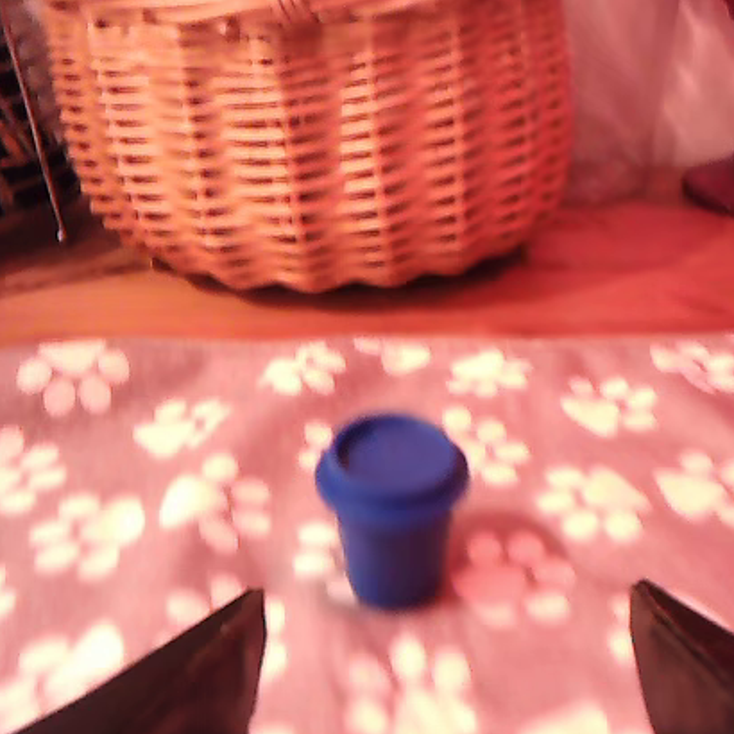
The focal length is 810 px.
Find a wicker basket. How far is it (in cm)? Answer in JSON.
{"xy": [314, 131], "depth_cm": 28.8}
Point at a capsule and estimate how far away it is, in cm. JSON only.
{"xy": [391, 507], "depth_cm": 17.8}
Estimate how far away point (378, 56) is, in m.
0.28
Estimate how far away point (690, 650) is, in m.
0.10
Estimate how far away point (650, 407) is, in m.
0.28
